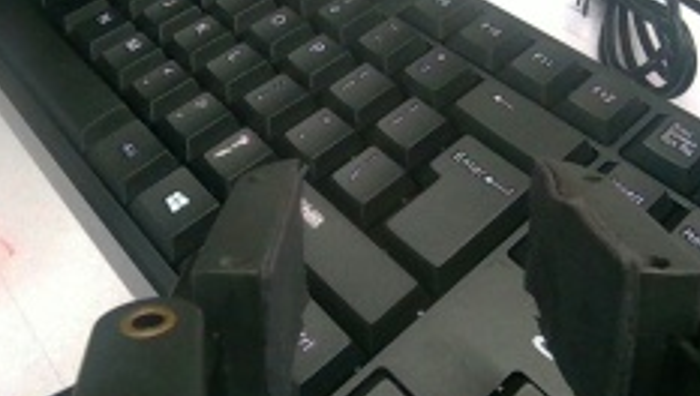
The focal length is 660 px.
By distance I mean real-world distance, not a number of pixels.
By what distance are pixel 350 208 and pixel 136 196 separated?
0.054 meters

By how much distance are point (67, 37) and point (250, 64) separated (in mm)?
68

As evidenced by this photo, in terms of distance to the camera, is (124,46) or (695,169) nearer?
(695,169)

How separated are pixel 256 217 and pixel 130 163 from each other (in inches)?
3.74

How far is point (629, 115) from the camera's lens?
0.162 metres

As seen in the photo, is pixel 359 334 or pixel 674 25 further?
pixel 674 25

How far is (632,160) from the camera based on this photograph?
0.514ft

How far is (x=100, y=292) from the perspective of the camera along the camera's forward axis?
0.547ft

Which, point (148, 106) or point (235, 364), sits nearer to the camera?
point (235, 364)

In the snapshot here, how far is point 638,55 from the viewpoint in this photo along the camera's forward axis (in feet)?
0.665

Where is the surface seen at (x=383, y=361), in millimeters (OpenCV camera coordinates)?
(7, 33, 133)

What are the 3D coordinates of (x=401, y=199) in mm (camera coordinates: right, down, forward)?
(12, 0, 156)

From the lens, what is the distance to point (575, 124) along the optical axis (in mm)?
166

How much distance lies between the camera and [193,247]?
15.4cm

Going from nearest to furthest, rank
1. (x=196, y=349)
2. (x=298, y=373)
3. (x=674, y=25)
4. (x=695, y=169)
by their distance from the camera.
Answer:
(x=196, y=349), (x=298, y=373), (x=695, y=169), (x=674, y=25)

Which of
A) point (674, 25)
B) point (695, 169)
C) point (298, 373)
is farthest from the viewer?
point (674, 25)

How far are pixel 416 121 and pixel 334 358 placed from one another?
6.5cm

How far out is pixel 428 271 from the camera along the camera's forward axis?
141 millimetres

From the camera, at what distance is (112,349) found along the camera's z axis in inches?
2.56

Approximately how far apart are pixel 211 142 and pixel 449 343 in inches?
3.19

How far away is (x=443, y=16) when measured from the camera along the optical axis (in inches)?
7.43

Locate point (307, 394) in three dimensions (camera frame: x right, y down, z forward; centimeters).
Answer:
(-0.8, 3.8, 12.8)
